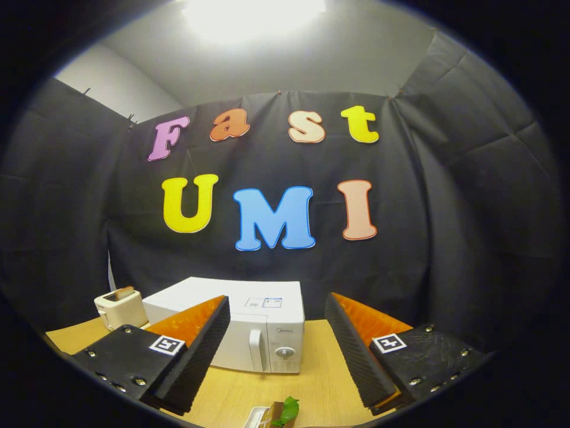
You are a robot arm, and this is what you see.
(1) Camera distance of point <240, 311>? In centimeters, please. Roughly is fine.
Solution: around 37 centimeters
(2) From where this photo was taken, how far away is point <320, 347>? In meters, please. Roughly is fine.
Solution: around 0.48 meters
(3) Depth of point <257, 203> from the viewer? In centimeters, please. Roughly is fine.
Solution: around 80 centimeters
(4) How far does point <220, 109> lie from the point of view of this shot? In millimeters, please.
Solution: around 909 millimeters
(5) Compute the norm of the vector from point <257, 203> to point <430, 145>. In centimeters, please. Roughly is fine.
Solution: around 84 centimeters
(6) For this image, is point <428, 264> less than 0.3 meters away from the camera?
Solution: no
